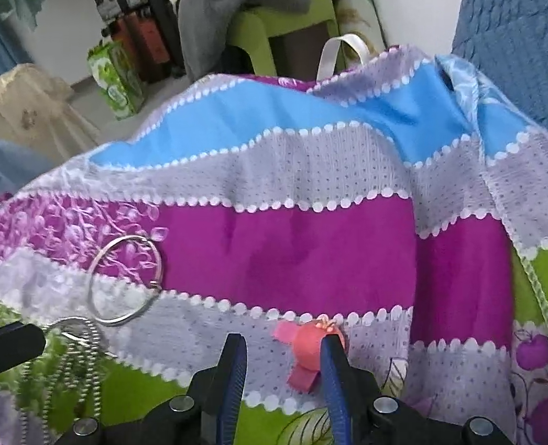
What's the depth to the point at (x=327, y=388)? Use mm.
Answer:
91 mm
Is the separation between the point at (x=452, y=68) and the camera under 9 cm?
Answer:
no
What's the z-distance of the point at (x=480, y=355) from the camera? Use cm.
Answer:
10.4 cm
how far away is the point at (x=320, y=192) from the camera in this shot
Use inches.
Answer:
7.5 in
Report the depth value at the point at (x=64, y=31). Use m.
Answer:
1.640 m
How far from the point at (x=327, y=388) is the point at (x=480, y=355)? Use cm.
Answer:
6.9 cm
